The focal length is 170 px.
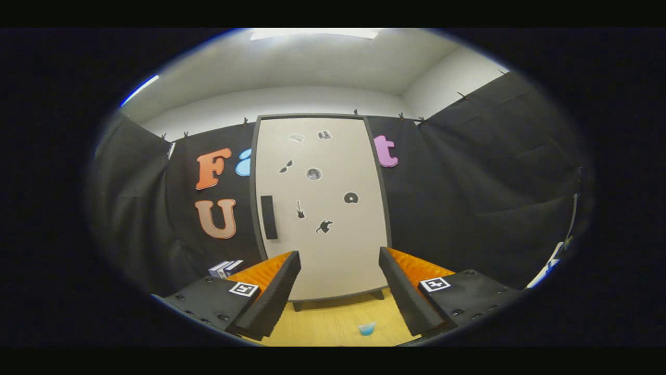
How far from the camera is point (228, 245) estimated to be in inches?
34.16

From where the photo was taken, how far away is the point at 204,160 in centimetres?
98.3

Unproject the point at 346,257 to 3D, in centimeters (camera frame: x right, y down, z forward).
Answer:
(2.7, 21.1, 47.1)

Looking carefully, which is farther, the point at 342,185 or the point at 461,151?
the point at 461,151

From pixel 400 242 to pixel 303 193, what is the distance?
783mm

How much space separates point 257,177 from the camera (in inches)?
18.18

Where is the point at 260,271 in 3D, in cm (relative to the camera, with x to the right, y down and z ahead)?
(-5.3, 6.2, 9.9)

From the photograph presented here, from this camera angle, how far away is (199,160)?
97.3 cm

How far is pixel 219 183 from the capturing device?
37.57 inches

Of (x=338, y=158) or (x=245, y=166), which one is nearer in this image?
(x=338, y=158)

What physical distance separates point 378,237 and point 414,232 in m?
0.644

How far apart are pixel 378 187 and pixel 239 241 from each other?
887 millimetres

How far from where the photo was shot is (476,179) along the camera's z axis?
86.7 centimetres

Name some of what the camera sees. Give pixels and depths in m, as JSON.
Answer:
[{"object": "black vertical bar handle", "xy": [269, 216], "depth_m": 0.437}]

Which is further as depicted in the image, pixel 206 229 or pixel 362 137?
pixel 206 229

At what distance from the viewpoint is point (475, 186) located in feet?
2.853

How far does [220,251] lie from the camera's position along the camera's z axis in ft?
2.768

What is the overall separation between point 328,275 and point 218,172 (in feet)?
3.457
